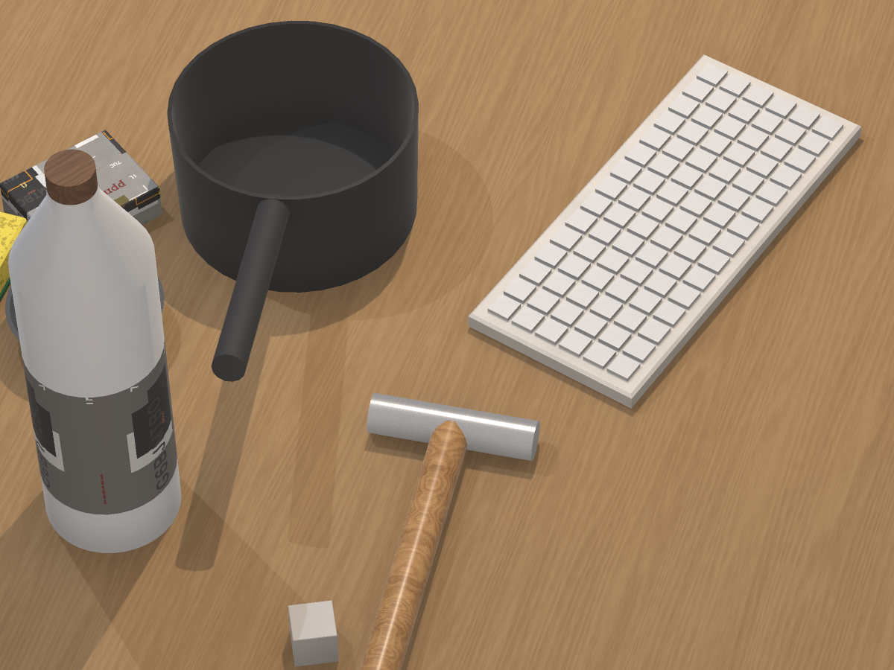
**Question:** depth from camera for the bottle at x=95, y=363
**Answer:** Close to 2.15 meters.

**Question:** How far into the scene is the pot at x=292, y=143, counting from the camera?
**Answer:** 2.52 meters from the camera.

**Question:** Checking: how far is the keyboard at x=664, y=230 from my camera right now?
**Answer:** 2.45 meters.

**Question:** How far does the block at x=313, y=633 lie from the point of view of this shot?
**Answer:** The depth is 2.21 meters.

**Question:** Depth reading at the surface at x=152, y=483?
**Answer:** I'd say 2.26 meters.

**Question:** checking depth order, the surface at x=156, y=372 or the surface at x=746, y=6 nearer the camera?
**Answer:** That's the surface at x=156, y=372.

